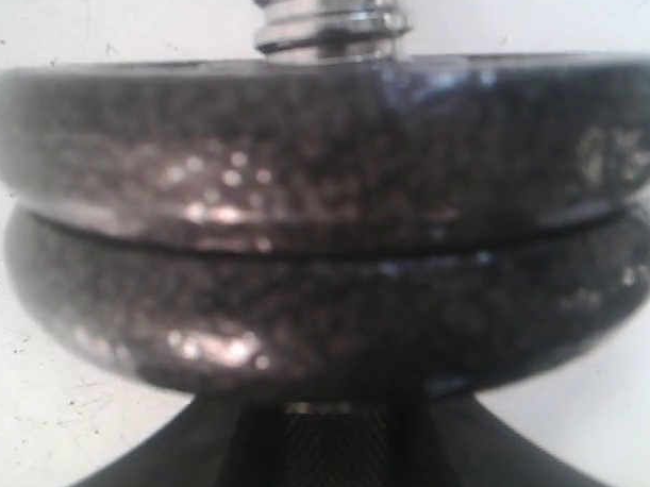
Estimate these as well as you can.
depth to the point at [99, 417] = 13.9 cm
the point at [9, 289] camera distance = 12.7 cm
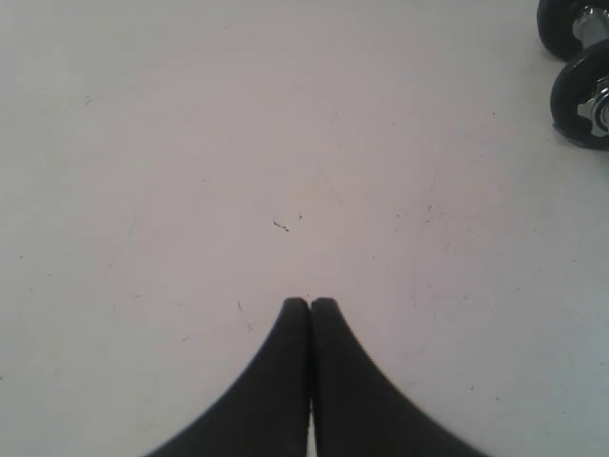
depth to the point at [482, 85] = 47.1 cm
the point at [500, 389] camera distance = 23.3 cm
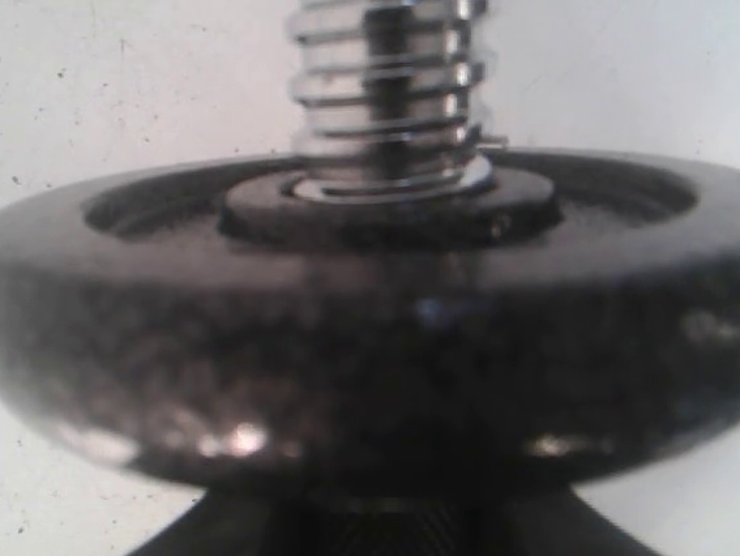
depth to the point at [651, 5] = 15.4 cm
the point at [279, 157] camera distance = 13.3 cm
